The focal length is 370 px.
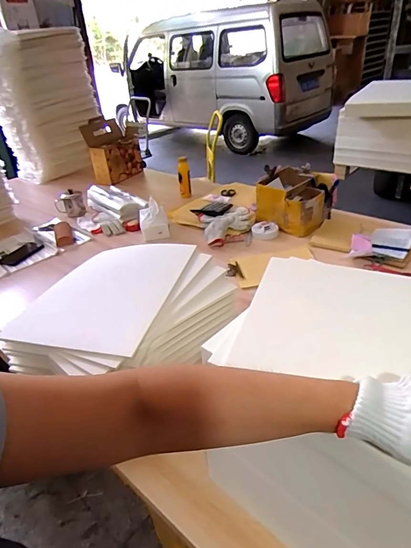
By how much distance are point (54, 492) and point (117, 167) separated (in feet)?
4.987

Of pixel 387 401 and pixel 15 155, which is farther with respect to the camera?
pixel 15 155

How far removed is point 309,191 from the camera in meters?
1.347

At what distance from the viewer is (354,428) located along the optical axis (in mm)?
314

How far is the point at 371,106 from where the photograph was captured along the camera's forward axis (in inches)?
85.74

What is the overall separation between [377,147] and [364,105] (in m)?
0.289

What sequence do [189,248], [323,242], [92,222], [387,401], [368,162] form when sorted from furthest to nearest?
[368,162] > [92,222] > [323,242] > [189,248] > [387,401]

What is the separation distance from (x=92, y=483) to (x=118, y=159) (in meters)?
1.471

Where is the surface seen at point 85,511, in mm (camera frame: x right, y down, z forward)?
(-464, 915, 1438)

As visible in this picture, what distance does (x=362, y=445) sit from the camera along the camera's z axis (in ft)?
1.113

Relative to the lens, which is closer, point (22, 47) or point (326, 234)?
point (326, 234)

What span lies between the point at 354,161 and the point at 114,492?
2334 millimetres

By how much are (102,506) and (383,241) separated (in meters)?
1.394

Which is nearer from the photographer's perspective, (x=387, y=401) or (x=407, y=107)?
(x=387, y=401)

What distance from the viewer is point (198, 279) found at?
31.17 inches

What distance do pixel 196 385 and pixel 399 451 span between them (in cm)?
17.4

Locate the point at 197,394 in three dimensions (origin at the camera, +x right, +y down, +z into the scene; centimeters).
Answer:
(-0.8, 11.0, 34.1)

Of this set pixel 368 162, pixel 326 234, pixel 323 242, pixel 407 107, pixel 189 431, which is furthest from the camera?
pixel 368 162

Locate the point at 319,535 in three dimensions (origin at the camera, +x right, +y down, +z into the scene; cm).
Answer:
(14.3, 32.9, 46.9)

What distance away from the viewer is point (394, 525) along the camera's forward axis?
1.177 ft

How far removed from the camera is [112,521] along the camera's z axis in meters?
1.378

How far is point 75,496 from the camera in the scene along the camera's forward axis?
4.886ft

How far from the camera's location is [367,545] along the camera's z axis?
1.331 ft
